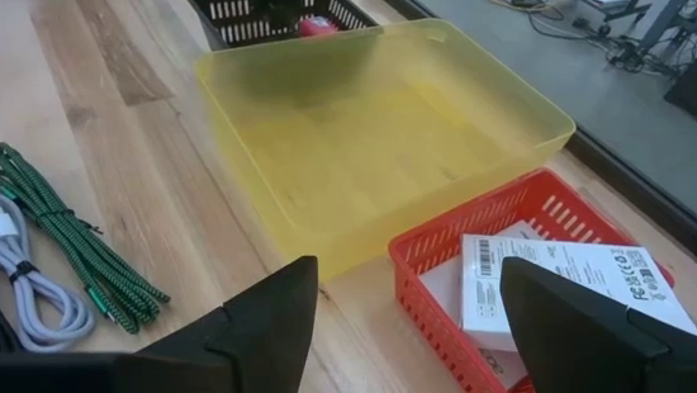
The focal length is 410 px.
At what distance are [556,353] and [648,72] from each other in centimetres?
312.1

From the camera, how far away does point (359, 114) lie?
1.309 ft

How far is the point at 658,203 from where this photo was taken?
35.5 centimetres

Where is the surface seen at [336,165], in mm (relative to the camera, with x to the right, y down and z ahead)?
(-10, -26, 350)

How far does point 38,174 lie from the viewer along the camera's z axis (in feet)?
0.948

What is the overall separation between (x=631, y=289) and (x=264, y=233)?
233 mm

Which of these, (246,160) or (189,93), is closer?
(246,160)

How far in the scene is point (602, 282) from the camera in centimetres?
22.6

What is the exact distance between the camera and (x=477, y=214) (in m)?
0.275

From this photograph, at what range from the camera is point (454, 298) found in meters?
0.249

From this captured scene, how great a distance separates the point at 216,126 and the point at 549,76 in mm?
2396

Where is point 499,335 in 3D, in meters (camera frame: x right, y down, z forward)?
(0.078, 0.071, 0.205)

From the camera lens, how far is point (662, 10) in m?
2.467

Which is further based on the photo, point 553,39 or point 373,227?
point 553,39

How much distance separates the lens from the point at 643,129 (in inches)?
80.62

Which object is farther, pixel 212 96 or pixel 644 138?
pixel 644 138

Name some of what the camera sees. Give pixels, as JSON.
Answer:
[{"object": "grey cable", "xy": [12, 265]}]

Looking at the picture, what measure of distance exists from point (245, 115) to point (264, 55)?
5.8cm
